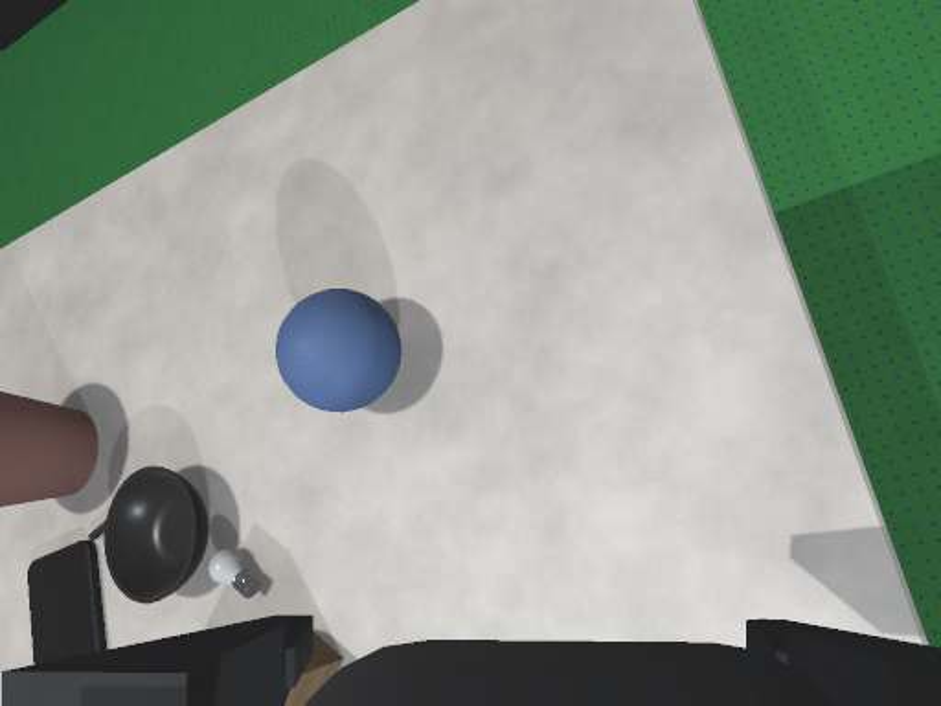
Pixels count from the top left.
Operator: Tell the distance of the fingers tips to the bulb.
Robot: approximately 31.4 centimeters
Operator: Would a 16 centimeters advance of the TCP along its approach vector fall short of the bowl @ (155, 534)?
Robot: yes
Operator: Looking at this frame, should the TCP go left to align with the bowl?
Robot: yes
